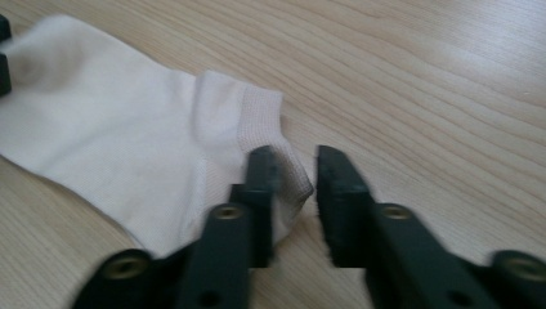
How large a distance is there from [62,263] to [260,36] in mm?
156

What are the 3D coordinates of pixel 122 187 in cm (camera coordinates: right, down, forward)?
(-6.3, 1.4, 11.7)

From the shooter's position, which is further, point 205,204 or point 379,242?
point 205,204

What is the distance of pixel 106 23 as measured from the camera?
185 mm

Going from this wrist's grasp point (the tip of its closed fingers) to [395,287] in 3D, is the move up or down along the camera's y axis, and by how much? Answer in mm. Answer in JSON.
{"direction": "down", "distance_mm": 20}

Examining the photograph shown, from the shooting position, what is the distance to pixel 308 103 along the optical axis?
150mm

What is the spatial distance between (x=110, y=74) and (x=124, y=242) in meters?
0.103

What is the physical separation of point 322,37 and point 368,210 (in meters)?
0.127

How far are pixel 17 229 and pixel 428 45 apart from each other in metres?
0.234

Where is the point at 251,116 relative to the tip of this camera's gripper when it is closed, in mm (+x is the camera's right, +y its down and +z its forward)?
(-18, -22, 5)

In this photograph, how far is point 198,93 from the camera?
14.0 centimetres

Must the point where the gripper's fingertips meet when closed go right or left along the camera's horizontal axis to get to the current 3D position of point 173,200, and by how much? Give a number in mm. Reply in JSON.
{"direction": "left", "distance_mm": 48}

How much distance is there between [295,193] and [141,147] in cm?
7.6

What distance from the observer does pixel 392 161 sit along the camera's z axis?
0.134 meters

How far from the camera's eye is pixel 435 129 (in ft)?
0.455

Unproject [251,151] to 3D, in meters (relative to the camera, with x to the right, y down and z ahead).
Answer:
(-0.007, -0.001, 0.096)

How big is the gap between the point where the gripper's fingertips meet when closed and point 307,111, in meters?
0.047

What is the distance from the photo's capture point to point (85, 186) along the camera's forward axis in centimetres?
12.4

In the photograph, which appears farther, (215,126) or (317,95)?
(317,95)

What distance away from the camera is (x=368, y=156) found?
0.135 metres

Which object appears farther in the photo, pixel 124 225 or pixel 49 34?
pixel 49 34

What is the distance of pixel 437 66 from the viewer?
0.504 ft

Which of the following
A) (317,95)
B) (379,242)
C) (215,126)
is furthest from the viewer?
(317,95)

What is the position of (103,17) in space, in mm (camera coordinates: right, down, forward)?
(-114, -93, 188)

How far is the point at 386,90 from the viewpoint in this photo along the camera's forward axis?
14.9 cm

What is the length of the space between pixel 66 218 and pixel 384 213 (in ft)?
0.468

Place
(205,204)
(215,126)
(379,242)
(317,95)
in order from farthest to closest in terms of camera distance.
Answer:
(317,95) → (215,126) → (205,204) → (379,242)
